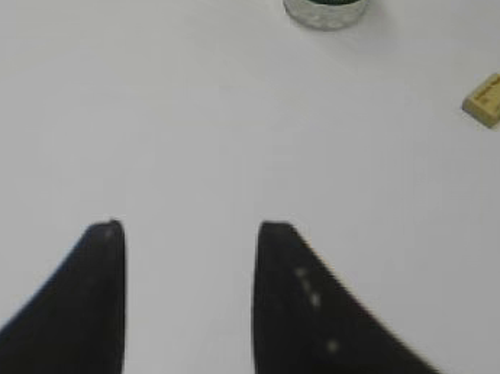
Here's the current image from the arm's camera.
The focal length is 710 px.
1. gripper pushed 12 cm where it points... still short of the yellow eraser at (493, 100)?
Yes.
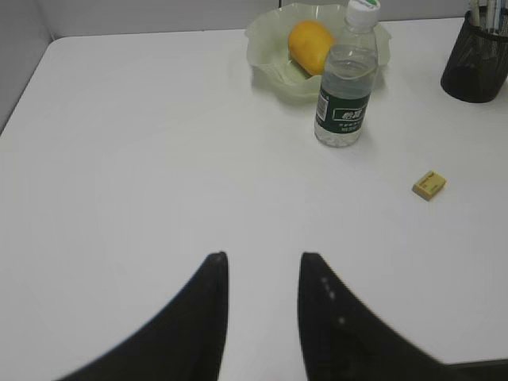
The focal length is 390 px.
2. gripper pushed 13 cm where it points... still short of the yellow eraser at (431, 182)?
Yes.
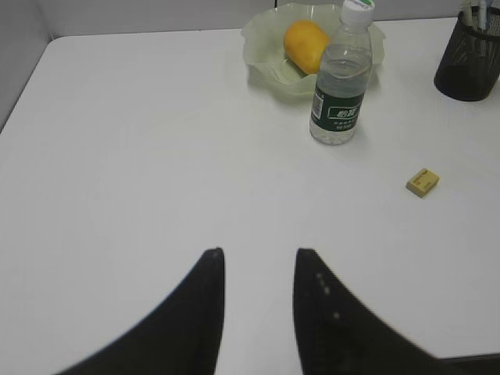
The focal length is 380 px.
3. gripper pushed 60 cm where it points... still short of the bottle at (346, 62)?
No.
